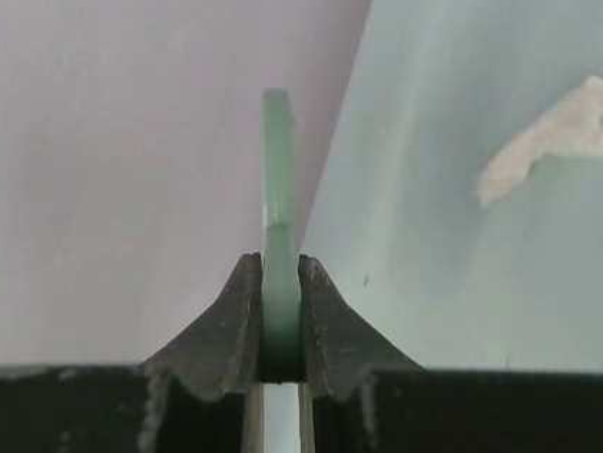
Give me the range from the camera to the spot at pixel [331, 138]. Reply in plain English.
From where the picture was taken, the spot at pixel [331, 138] is about 57.3 centimetres away.
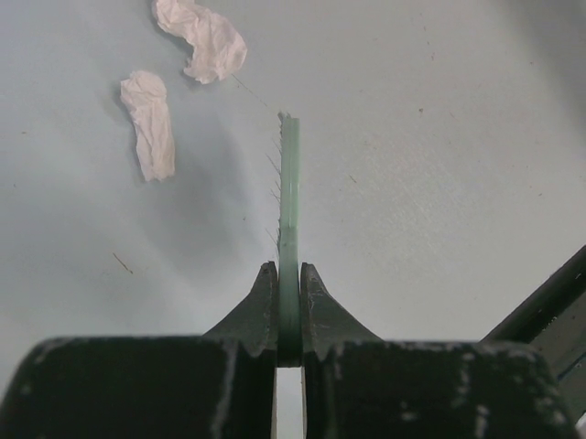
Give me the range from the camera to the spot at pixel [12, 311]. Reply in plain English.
From where the picture was taken, the spot at pixel [12, 311] is about 32.4 centimetres away.
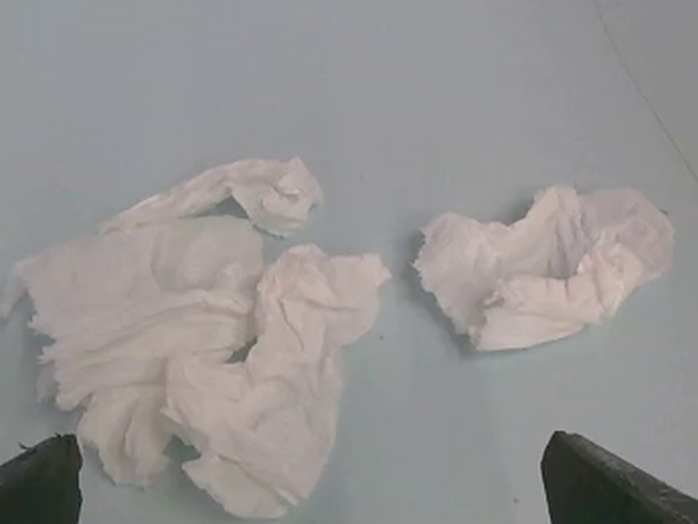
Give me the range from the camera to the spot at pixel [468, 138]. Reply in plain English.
From where the picture was taken, the spot at pixel [468, 138] is about 36.6 centimetres away.
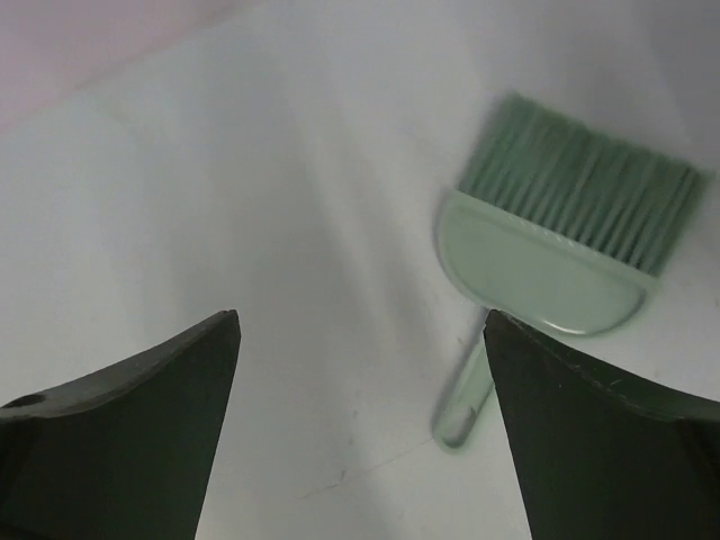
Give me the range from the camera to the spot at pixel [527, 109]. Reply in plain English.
From where the picture was taken, the spot at pixel [527, 109] is about 26.1 centimetres away.
